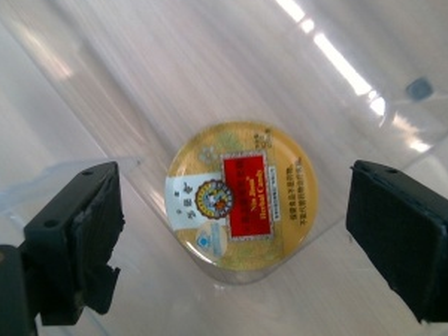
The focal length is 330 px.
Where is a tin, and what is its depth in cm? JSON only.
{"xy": [242, 194], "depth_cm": 14.6}
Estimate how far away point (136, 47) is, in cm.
17.4
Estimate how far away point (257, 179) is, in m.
0.145
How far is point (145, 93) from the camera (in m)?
0.175
